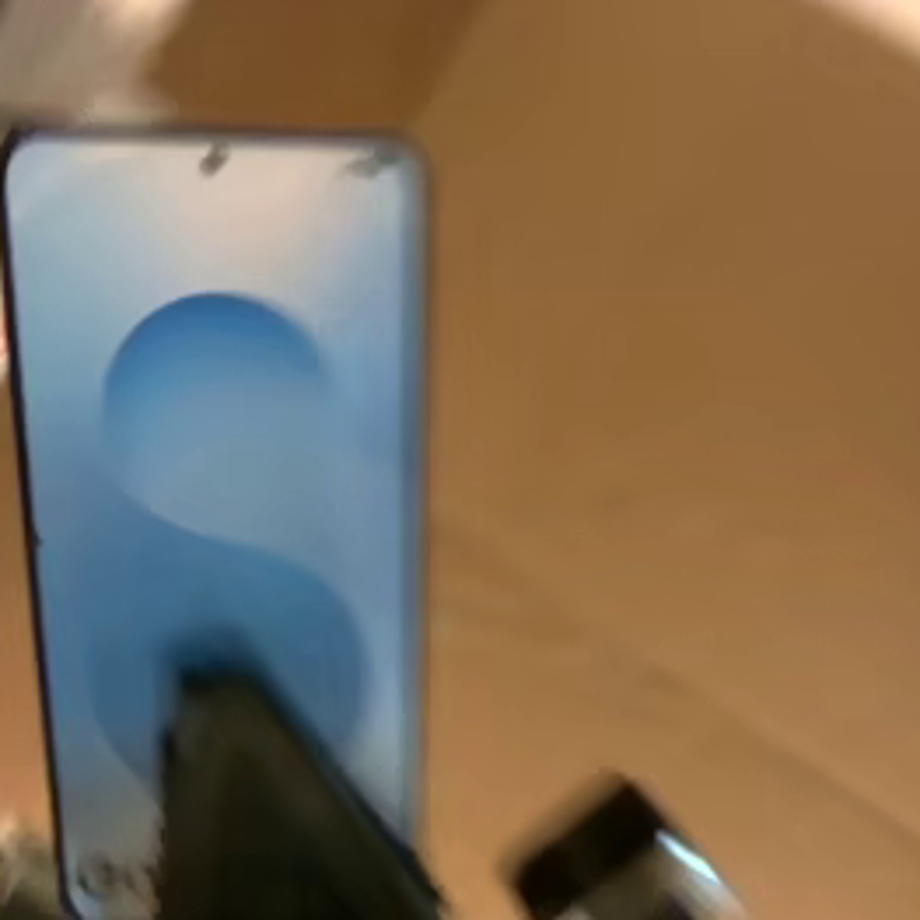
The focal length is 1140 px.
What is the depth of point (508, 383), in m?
0.782
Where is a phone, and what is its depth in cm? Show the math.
Pixel: (208, 250)
Edges: (29, 529), (418, 529)
Span in pixels = 418 − 29 = 389 px
Real span ≈ 7.4 cm
Distance from the camera = focal length × real span / span in pixels = 1140 × 7.4 / 389 = 21.7 cm
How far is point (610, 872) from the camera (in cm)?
26.5
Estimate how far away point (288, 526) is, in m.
0.222
